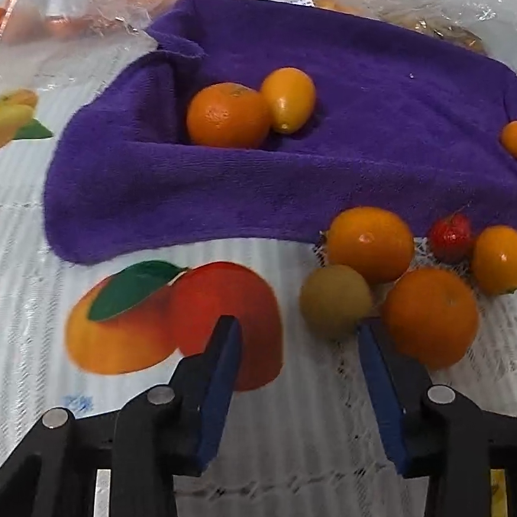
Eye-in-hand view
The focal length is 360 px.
To put the round yellow-green fruit at (336, 299) on the opposite side of the large orange at (429, 313) in the camera's view, should it be moved right or left? Right.
If the large orange at (429, 313) were nudged slightly to the left from the camera's view, would the large orange at (429, 313) and the round yellow-green fruit at (336, 299) end up closer together or further apart? Closer together.
